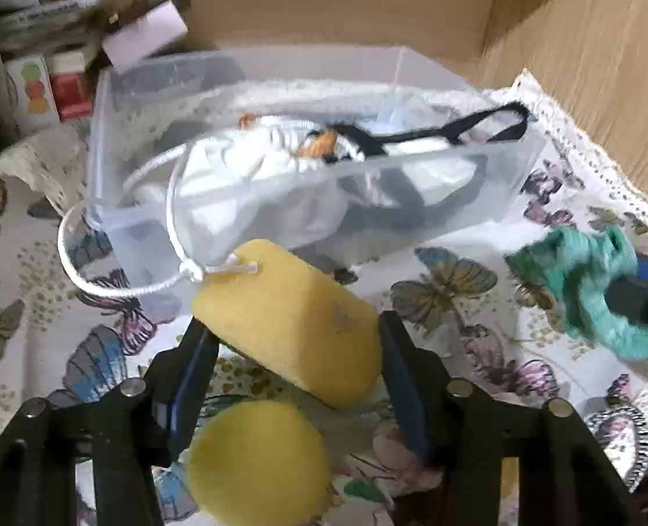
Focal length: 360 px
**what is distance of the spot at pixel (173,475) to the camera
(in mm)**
It's 110 millimeters away.

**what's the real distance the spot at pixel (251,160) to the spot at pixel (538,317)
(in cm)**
~18.9 centimeters

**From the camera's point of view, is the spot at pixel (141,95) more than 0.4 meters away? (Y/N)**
N.

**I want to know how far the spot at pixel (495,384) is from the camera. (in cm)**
15.9 centimeters.

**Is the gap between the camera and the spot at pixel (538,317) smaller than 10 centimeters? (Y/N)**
N.

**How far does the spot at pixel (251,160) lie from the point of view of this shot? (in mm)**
It's 131 millimeters away.

